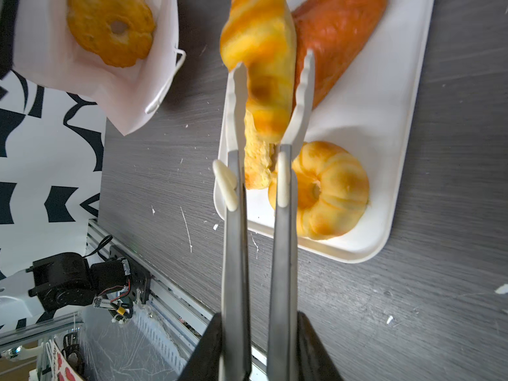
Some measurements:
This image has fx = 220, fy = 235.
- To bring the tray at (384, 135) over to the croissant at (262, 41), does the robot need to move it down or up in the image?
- up
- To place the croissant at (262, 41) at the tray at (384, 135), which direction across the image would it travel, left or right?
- right
